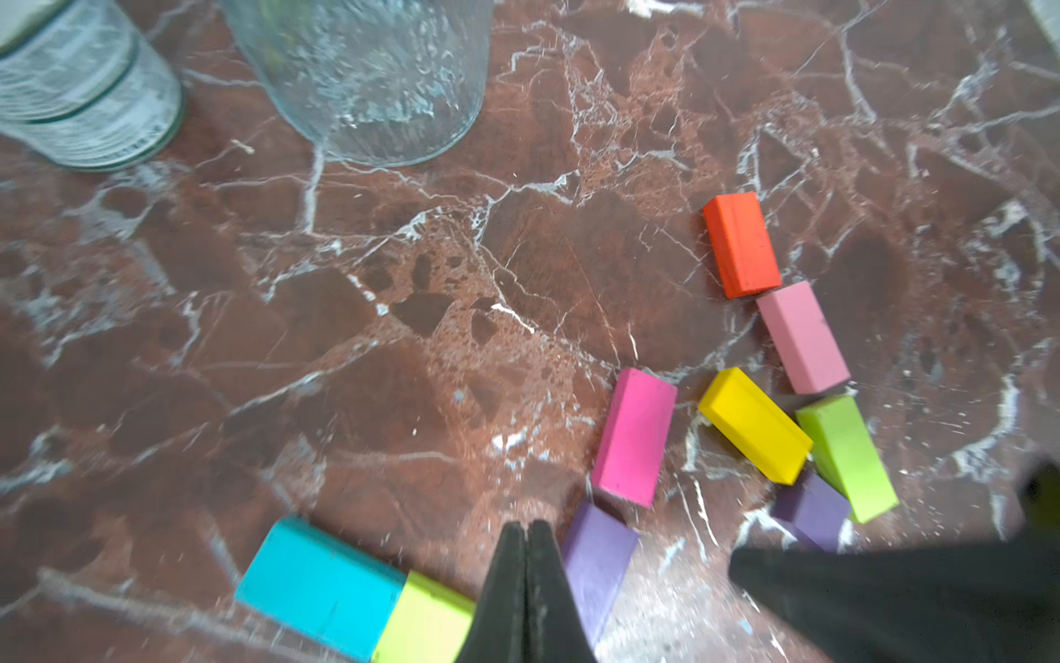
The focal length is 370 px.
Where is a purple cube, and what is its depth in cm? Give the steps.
Position in the image: (812, 509)
Opposite edges: (792, 533), (833, 487)
Apparent span = √((833 - 792)² + (533 - 487)²) = 62 px
Physical span ≈ 3.5 cm
Distance = focal length · physical span / apparent span = 370 · 3.5 / 62 = 20.9 cm
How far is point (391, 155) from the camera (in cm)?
20.2
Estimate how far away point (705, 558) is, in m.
0.200
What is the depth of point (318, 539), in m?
0.160
